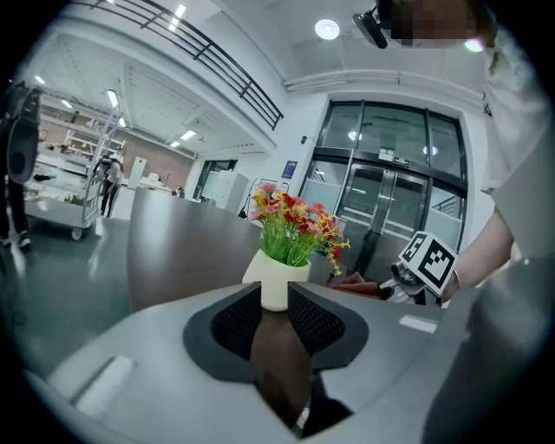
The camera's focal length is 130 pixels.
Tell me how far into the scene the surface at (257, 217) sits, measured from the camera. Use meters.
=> About 0.19 m.
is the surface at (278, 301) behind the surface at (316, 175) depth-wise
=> Nope.
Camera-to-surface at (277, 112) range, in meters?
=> About 2.94 m.
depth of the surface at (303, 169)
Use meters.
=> About 2.70 m.
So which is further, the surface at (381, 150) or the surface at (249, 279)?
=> The surface at (381, 150).
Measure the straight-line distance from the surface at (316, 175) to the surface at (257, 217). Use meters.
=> About 2.96 m.
